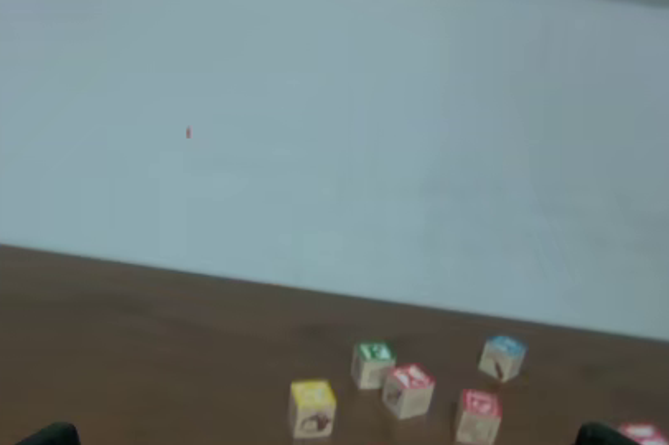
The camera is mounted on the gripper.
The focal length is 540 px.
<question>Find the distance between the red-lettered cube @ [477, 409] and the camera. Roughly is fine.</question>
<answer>42 cm.</answer>
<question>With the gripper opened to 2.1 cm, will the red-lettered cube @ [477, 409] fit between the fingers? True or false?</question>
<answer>False.</answer>
